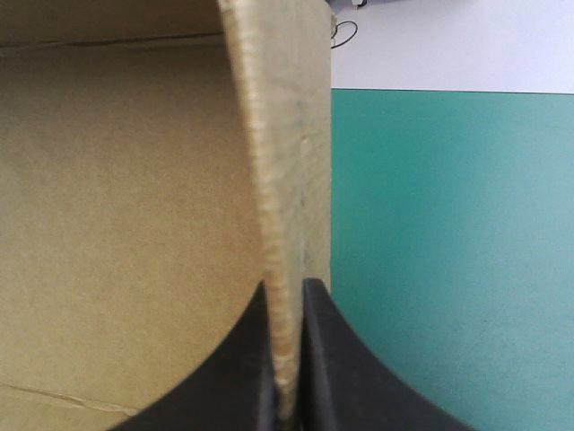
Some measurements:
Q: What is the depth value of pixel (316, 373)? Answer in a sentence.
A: From the viewpoint of this photo, pixel (316, 373) is 7.7 cm away.
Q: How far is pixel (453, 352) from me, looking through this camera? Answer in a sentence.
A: The range from the camera to pixel (453, 352) is 43.5 cm.
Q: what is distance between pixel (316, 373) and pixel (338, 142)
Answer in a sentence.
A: The distance of pixel (316, 373) from pixel (338, 142) is about 60.7 cm.
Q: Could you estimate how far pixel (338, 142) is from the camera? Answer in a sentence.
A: Along the camera's viewing axis, pixel (338, 142) is 67.0 cm out.
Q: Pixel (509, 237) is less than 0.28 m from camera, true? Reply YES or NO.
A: NO
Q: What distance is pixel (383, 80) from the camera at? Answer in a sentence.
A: The distance between the lens and pixel (383, 80) is 71.6 cm.
